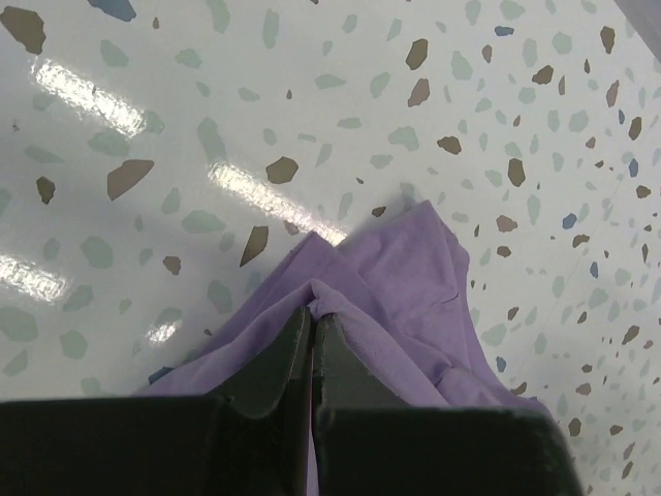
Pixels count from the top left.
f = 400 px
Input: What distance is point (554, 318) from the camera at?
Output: 33 cm
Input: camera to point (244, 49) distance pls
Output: 21 cm
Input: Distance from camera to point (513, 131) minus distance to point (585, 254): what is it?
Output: -5 cm
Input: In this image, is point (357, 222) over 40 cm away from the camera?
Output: no
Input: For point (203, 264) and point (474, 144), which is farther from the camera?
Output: point (474, 144)
